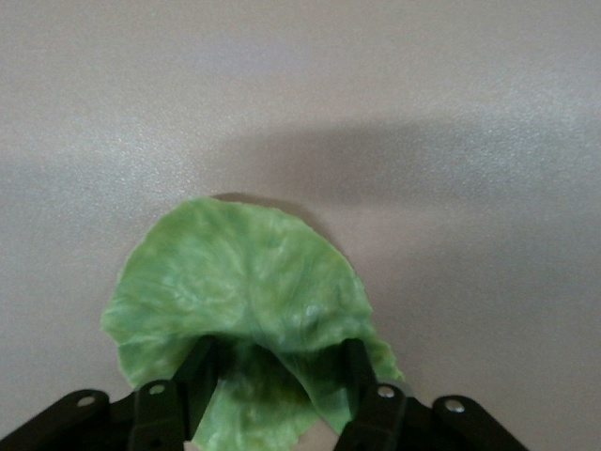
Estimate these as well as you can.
How far off are the gripper fingertips from the lettuce seen at (240, 272)? Write numbers in words.
six centimetres
